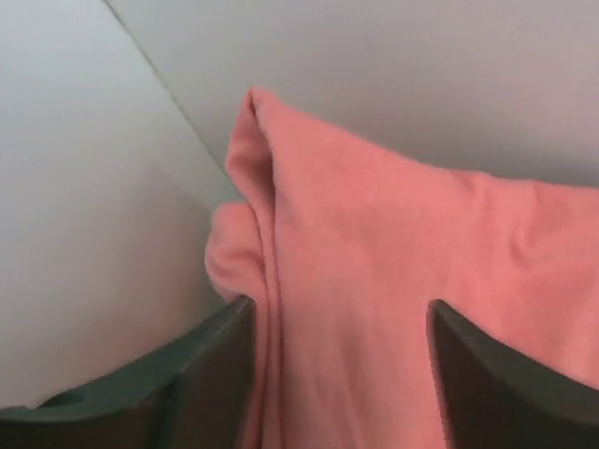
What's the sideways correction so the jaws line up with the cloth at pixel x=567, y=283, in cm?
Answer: That's 10.7 cm to the right.
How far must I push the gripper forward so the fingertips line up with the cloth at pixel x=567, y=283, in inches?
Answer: 2.3 in from the fingertips.
